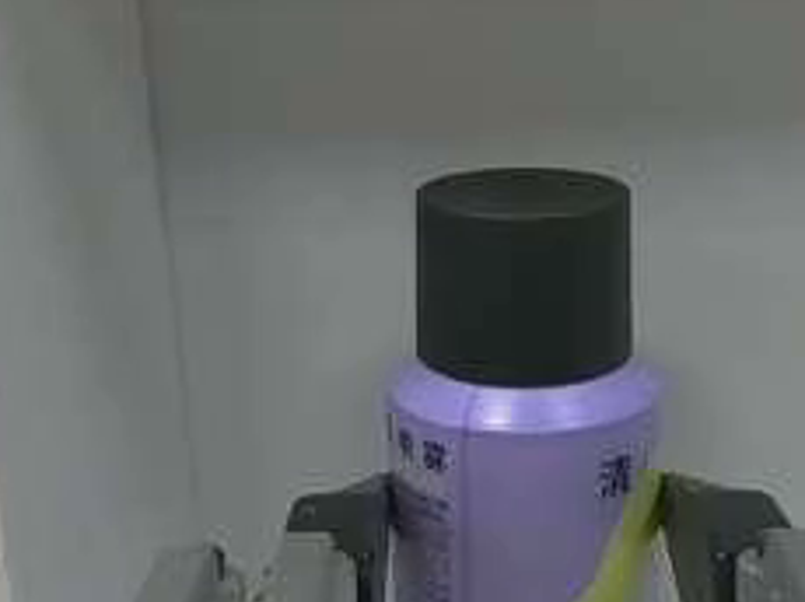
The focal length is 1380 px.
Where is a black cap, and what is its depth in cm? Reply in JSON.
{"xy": [519, 243], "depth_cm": 21.0}
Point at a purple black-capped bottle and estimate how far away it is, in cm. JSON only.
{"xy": [519, 418], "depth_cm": 21.0}
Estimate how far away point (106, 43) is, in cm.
25.0
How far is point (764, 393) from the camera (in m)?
0.280
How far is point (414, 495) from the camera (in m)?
0.220
